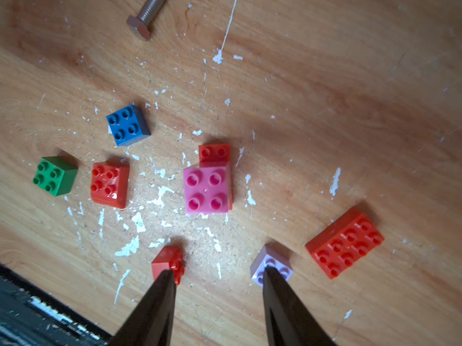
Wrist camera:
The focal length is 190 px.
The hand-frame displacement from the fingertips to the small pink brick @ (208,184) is 0.9 centimetres to the left, 1.3 centimetres up and 6.3 centimetres forward.
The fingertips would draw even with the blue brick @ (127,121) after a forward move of 13.9 centimetres.
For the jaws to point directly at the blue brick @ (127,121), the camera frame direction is up.
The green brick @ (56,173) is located 22.1 centimetres from the end effector's fingertips.
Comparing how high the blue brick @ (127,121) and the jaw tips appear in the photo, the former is higher.
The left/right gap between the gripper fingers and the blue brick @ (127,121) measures 9.7 centimetres to the left.
